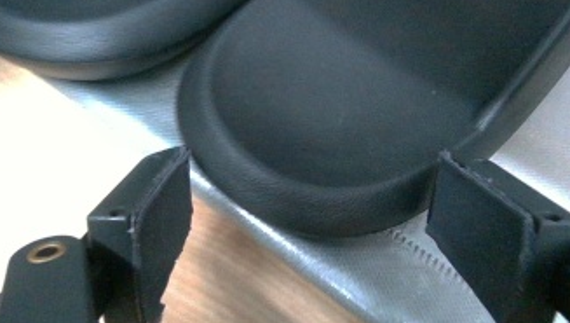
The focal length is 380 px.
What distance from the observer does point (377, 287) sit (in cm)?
10.9

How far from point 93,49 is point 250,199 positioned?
62 millimetres

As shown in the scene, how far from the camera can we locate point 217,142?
0.109 m

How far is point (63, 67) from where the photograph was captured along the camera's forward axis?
107 mm

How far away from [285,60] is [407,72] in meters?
0.041

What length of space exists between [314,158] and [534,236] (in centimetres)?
6.1

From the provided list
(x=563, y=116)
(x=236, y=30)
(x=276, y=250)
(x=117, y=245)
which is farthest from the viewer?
(x=563, y=116)

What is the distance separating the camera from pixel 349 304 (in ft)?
0.355

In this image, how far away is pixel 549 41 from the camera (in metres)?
0.119

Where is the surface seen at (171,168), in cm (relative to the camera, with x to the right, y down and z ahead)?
(-2.4, 0.1, 7.8)

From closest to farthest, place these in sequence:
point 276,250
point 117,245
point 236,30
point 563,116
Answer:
1. point 117,245
2. point 276,250
3. point 236,30
4. point 563,116

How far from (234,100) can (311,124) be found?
2.6cm

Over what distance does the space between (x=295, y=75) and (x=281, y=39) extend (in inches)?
0.64

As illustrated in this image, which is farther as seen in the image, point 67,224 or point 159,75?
point 159,75

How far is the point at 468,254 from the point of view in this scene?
79mm

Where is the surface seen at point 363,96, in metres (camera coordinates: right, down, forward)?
(0.024, -0.020, 0.118)

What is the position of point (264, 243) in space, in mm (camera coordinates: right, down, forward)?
(-6, 24, 113)

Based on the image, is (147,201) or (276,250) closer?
(147,201)

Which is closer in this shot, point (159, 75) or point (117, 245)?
point (117, 245)

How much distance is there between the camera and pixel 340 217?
10.1 cm

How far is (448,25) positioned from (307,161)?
78 millimetres

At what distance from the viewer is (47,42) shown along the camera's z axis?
0.341ft

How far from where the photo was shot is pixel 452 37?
13.8 centimetres
